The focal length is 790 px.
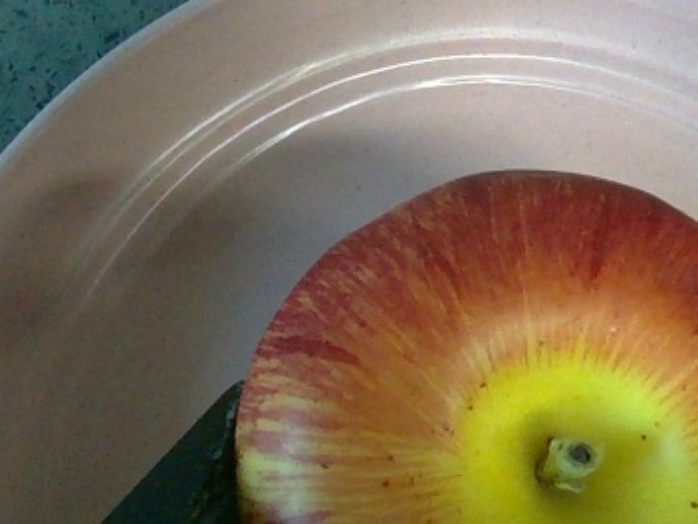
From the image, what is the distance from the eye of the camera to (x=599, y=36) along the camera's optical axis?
148 mm

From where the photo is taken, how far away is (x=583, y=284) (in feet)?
0.260

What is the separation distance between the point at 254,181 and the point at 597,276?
86 mm

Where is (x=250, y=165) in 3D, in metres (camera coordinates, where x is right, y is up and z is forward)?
(-0.018, 0.018, 0.152)

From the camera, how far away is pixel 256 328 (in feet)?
0.486

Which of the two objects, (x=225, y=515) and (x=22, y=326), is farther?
(x=22, y=326)

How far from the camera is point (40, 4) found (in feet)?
0.594

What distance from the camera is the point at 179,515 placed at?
0.244ft

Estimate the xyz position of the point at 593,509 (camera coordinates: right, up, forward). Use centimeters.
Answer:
(2.3, -2.4, 7.5)

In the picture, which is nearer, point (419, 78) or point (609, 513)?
point (609, 513)

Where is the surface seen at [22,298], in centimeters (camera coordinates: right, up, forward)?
(-5.3, -0.6, 13.7)

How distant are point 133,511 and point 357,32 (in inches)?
3.95

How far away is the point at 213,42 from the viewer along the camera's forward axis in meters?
0.144

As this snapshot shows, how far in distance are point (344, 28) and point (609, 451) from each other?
0.099 m

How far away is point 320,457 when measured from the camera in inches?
3.06

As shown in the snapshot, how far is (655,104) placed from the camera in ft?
0.487

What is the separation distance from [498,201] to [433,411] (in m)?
0.023

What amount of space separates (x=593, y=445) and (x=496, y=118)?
0.298 feet

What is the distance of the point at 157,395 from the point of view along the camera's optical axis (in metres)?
0.144

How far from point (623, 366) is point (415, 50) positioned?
9.1 cm

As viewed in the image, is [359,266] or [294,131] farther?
[294,131]
